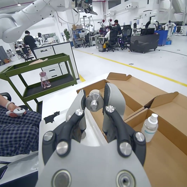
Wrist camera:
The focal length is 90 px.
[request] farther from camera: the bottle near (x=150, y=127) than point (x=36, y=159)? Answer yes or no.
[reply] no
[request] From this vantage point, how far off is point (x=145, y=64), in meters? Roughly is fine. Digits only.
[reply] 2.38
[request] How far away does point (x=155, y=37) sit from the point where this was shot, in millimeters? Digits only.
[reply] 3066
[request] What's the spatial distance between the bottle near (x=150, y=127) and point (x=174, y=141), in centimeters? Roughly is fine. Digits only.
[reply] 13
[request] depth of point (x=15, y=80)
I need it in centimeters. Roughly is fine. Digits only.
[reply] 290
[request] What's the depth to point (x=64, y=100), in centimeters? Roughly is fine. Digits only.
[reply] 59
